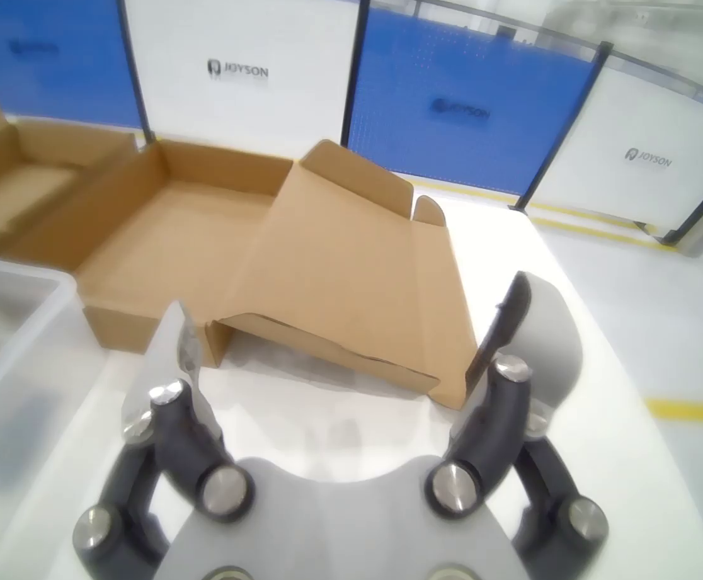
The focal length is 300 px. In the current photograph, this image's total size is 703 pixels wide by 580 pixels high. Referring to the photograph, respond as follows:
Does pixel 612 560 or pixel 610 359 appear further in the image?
pixel 610 359

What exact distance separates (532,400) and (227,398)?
0.257 meters

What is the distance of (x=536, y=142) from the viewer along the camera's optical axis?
7.289 ft

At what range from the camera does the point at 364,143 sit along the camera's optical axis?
2.245 meters

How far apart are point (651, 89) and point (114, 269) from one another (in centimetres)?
316.3

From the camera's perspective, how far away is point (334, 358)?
247mm

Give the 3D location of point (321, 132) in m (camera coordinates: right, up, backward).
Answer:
(-0.239, 1.177, -2.229)

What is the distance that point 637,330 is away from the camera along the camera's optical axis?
1776 mm

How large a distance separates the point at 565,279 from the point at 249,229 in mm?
496

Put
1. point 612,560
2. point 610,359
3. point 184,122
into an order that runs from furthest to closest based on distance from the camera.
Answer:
point 184,122, point 610,359, point 612,560

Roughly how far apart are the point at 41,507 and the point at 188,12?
2550 millimetres

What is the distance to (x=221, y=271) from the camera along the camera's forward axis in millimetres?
365

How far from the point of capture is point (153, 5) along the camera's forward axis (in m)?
1.692

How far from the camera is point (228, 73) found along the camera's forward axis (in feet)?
6.436

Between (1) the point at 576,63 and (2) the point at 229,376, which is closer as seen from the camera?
(2) the point at 229,376

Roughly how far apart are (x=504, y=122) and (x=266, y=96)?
1.711 meters

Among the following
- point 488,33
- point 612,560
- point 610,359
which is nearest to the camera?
point 612,560

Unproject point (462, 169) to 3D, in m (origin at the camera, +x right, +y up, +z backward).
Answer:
(0.864, 0.954, -2.385)

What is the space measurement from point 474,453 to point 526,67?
2.589 metres

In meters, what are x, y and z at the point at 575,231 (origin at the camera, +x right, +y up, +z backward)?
(1.859, 0.487, -2.484)

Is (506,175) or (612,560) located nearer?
(612,560)

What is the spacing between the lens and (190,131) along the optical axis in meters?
2.270

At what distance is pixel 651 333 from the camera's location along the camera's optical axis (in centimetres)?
177.7
